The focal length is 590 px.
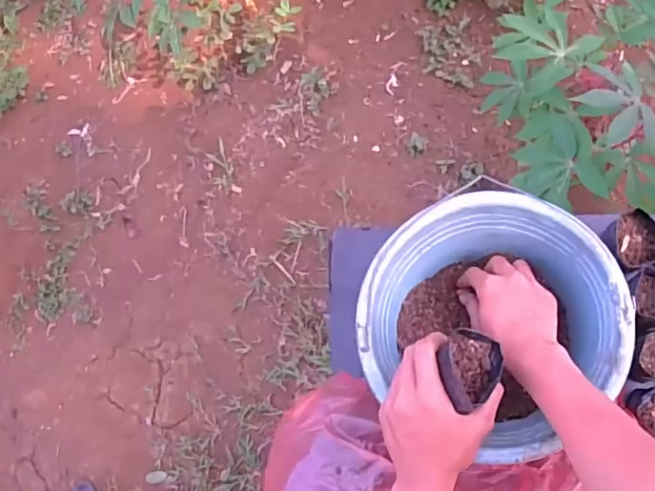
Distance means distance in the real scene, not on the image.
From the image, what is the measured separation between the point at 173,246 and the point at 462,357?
135.5 centimetres

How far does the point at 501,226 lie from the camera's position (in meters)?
0.585

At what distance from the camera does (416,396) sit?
1.536 ft

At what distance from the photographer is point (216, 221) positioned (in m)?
1.691

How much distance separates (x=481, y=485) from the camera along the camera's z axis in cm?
54.0

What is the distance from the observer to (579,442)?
0.401 m

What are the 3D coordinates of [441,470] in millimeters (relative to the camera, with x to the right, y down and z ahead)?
(91, 184, 449)

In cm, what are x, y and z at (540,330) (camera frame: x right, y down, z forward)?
(20.0, 7.7, 52.2)

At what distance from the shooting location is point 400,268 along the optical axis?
57.4cm

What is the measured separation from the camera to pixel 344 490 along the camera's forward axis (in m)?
0.514

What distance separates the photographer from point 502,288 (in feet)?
1.790

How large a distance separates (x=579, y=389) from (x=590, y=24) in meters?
1.492

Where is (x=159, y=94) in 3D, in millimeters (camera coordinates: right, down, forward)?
(-566, -512, 1850)

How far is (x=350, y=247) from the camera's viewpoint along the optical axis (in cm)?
73.0
